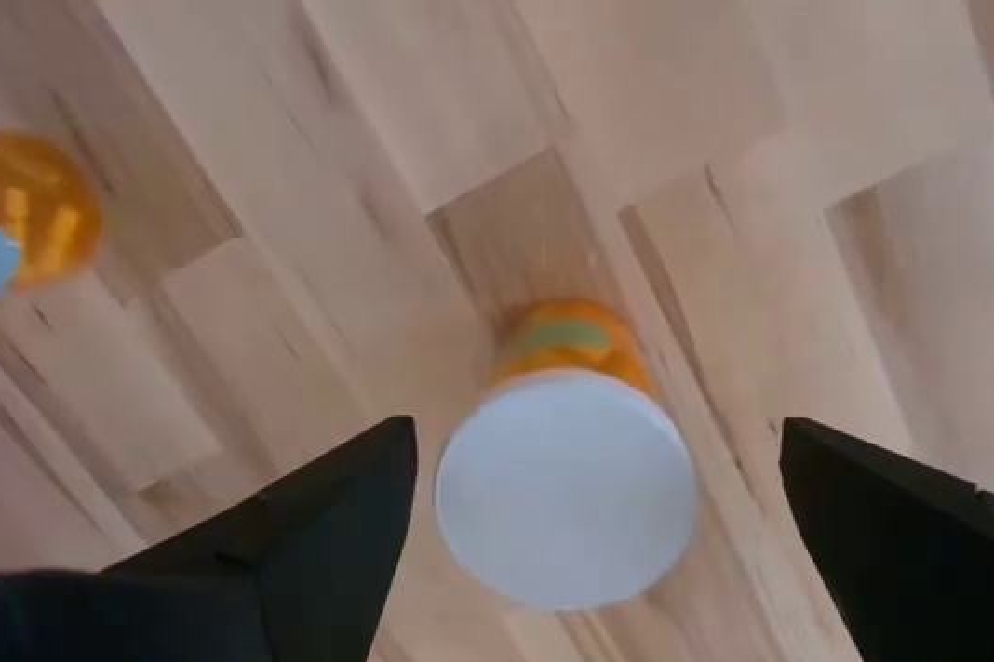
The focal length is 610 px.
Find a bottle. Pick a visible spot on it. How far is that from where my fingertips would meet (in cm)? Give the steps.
Where the fingertips would meet: at (608, 439), depth ≈ 10.9 cm
Bottle: at (21, 205), depth ≈ 13.6 cm
Forward = object depth − fingertip depth = 13.6 − 10.9 = 2.7 cm
Right of the fingertips ≈ -13.1 cm
Down from the fingertips ≈ -4.8 cm
Distance = √(forward² + right² + down²) = √(2.7² + (-13.1)² + (-4.8)²) = 14.2 cm
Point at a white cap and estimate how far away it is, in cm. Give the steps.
Pixel: (566, 491)
Edges: (482, 579), (656, 405)
Apparent span = √((656 − 482)² + (579 − 405)²) = 246 px
True span ≈ 4.4 cm
Depth = focal length × true span / apparent span = 610 × 4.4 / 246 = 10.9 cm
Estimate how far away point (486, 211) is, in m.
0.15
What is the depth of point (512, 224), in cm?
15.3
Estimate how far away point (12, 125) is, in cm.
15.1
